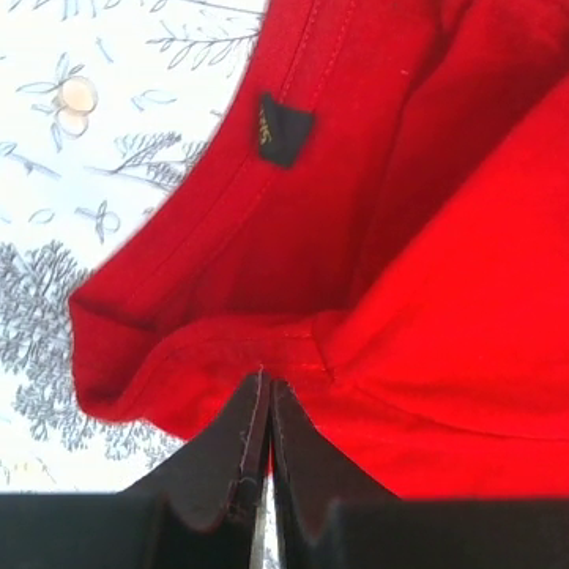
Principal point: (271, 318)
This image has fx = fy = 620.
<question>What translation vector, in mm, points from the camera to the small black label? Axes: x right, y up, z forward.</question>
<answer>[4, 54, 174]</answer>
